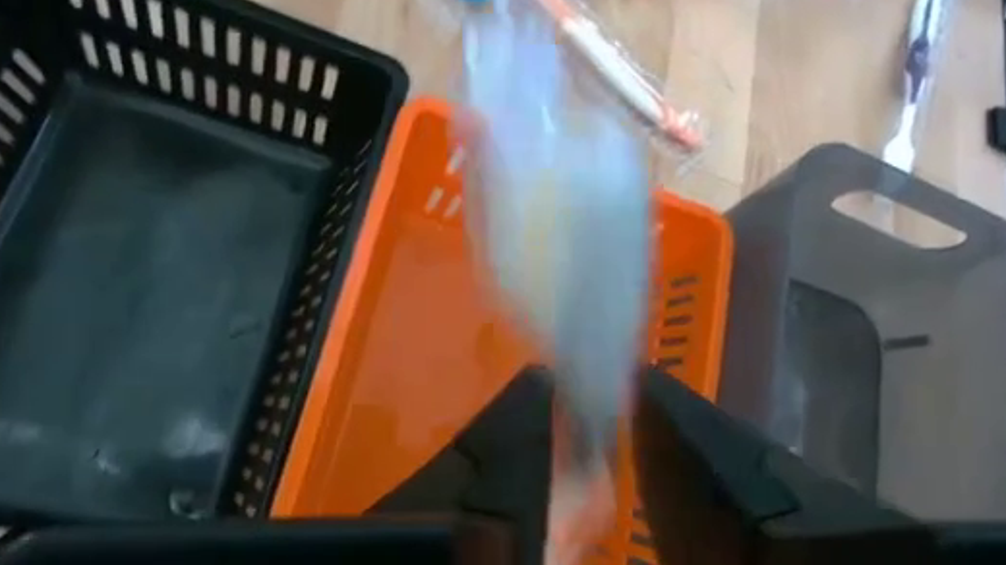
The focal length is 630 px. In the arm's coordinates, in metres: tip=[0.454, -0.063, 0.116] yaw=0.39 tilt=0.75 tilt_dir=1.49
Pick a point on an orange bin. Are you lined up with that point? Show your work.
Orange bin: pixel (422, 349)
Where the gripper would land if it went straight down: (587, 384)
Gap right in the image ≈ -0.004 m
Gap up in the image ≈ 0.025 m
Image right, in the arm's axes = (cos(yaw), sin(yaw)) = (cos(0.39), sin(0.39)) = (0.925, 0.380)
Image up, in the arm's axes = (-sin(yaw), cos(yaw)) = (-0.380, 0.925)
Move = gap right × image right + gap up × image up = -0.004 × (0.925, 0.380) + 0.025 × (-0.380, 0.925) = (-0.013, 0.022) m
Goal = tip + move = (0.454, -0.063) + (-0.013, 0.022) = (0.441, -0.041) m
Distance to move = √((-0.013)² + 0.022²) = 0.026 m
Lined up (within 0.02 m)? 0.026 ≥ 0.02, so no
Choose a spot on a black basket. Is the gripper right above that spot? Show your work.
Black basket: pixel (57, 29)
Where the gripper would land if it went straight down: (587, 384)
Gap right in the image ≈ -0.118 m
Gap up in the image ≈ 0.104 m
Image right, in the arm's axes = (cos(yaw), sin(yaw)) = (cos(0.39), sin(0.39)) = (0.925, 0.380)
Image up, in the arm's axes = (-sin(yaw), cos(yaw)) = (-0.380, 0.925)
Move = gap right × image right + gap up × image up = -0.118 × (0.925, 0.380) + 0.104 × (-0.380, 0.925) = (-0.149, 0.051) m
Goal = tip + move = (0.454, -0.063) + (-0.149, 0.051) = (0.305, -0.012) m
Distance to move = √((-0.149)² + 0.051²) = 0.157 m
Lined up (within 0.02 m)? 0.157 ≥ 0.02, so no
